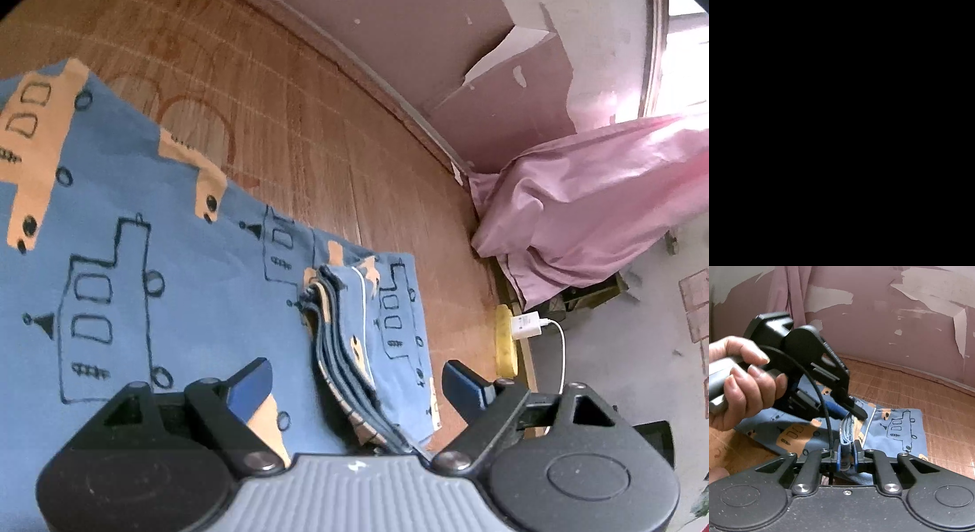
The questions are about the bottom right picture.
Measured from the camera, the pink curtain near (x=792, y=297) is 52 cm away.
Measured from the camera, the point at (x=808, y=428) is 22 cm away.
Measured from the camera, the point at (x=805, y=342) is 15 cm away.
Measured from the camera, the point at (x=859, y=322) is 57 cm away.
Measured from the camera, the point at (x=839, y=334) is 62 cm away.
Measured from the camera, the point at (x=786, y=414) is 24 cm away.
